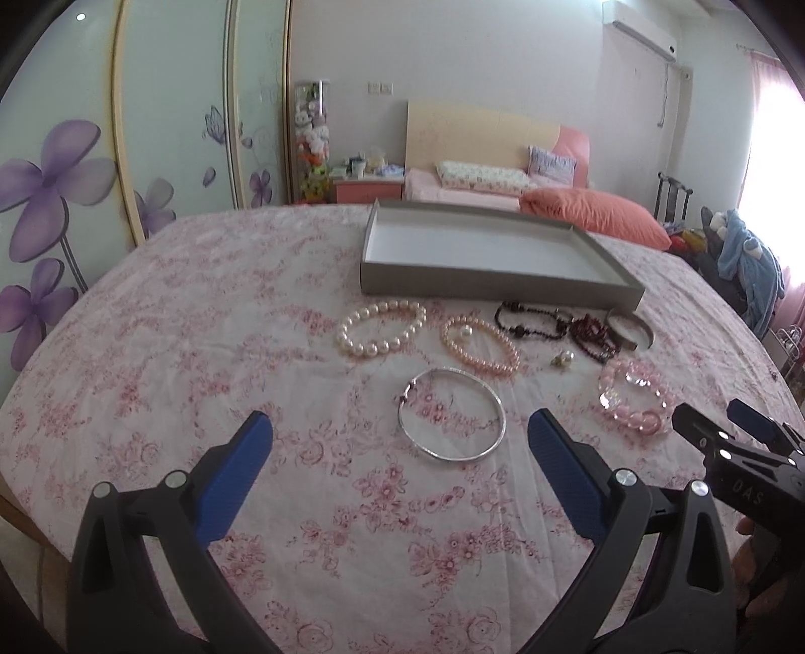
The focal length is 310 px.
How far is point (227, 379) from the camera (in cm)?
19.9
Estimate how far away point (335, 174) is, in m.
1.905
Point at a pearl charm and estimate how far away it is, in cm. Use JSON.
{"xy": [376, 346], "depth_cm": 23.1}
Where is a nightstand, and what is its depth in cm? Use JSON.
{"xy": [367, 189], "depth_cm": 189.5}
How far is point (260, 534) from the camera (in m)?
0.121
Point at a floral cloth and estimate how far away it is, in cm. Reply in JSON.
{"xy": [358, 544], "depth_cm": 12.5}
